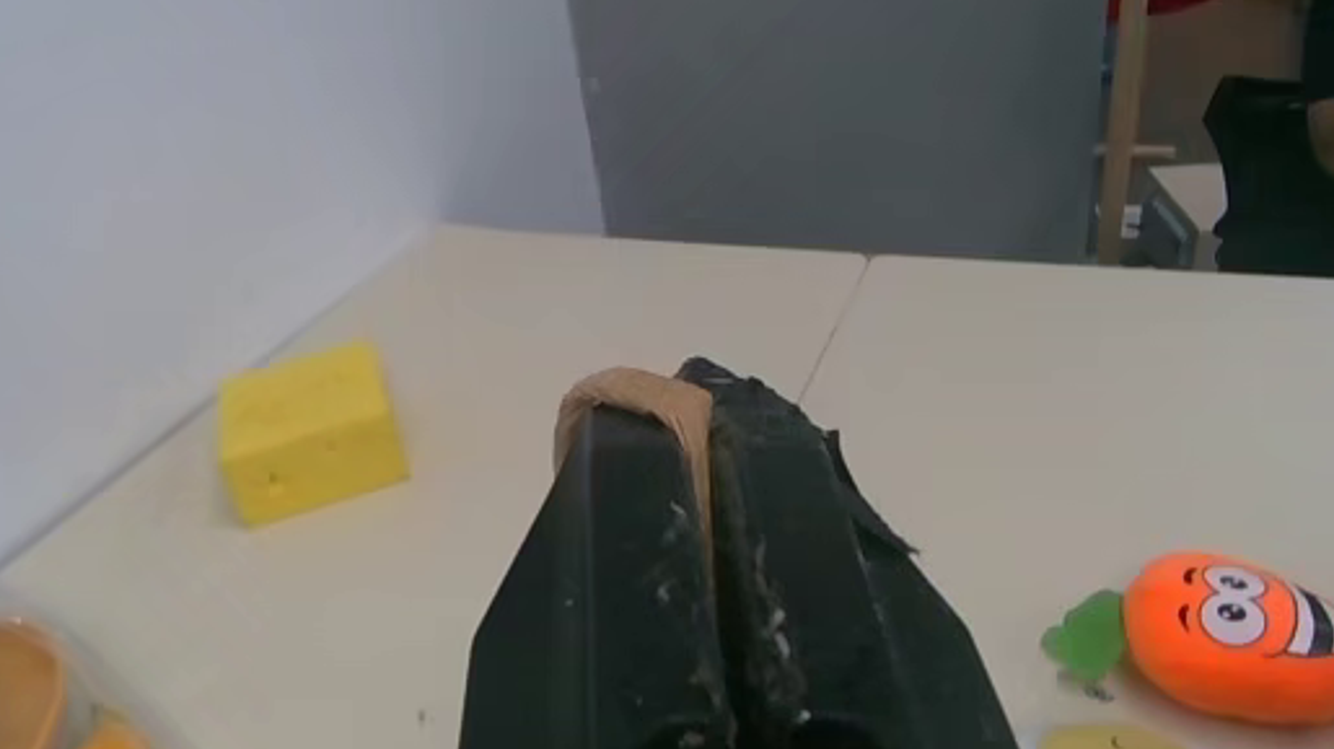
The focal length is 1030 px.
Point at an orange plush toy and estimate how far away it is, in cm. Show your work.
Position in the image: (1226, 636)
Opposite edges: (1239, 717), (1299, 588)
Apparent size = √((1299 − 1239)² + (717 − 588)²) = 142 px
Physical size ≈ 5.0 cm
Distance from the camera = focal length × physical size ÷ apparent size = 1030 × 5.0 ÷ 142 = 36.3 cm
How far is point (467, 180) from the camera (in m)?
0.896
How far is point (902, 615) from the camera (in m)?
0.066
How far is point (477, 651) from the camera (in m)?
0.067
